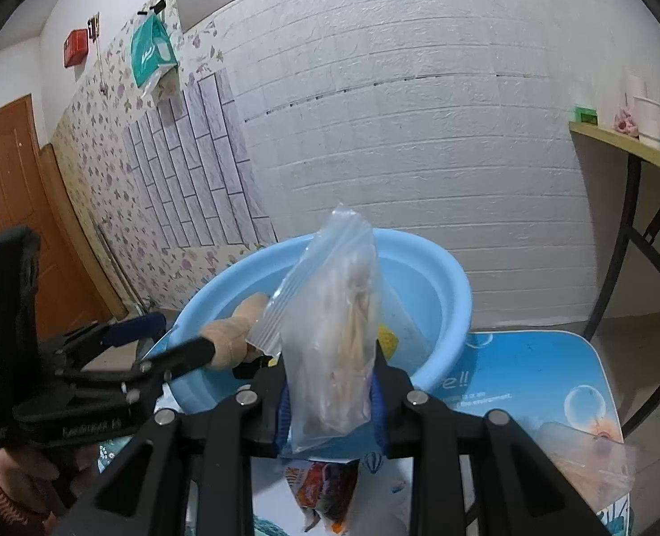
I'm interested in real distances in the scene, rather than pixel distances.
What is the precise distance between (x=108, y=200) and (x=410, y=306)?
1.55m

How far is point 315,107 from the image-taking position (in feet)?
2.01

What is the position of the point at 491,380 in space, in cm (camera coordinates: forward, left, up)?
(20.1, -14.6, -10.1)

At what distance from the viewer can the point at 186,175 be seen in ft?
2.78

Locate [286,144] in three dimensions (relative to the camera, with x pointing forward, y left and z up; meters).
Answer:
(0.694, 0.119, 0.340)

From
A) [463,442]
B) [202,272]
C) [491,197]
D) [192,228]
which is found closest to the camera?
[463,442]

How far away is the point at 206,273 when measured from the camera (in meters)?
1.10

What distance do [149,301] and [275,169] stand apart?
4.223 ft

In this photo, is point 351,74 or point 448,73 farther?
point 351,74

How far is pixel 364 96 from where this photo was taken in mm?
566

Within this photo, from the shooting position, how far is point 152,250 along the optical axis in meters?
1.16

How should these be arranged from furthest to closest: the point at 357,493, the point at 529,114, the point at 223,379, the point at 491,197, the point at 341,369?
the point at 491,197 > the point at 529,114 > the point at 223,379 > the point at 357,493 > the point at 341,369

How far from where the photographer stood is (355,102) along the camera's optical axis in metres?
0.58

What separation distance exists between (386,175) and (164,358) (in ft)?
2.15

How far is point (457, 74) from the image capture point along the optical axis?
462 mm

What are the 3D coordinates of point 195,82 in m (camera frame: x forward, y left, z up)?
(0.636, 0.422, 0.584)

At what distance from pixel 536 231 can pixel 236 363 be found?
0.77 metres

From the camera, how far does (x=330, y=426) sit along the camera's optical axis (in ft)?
0.33

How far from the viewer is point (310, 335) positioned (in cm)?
10.8

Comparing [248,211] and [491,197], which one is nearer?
[491,197]

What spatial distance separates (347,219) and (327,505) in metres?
0.17

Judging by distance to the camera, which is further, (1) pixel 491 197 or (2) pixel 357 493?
(1) pixel 491 197

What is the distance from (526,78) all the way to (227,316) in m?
0.76
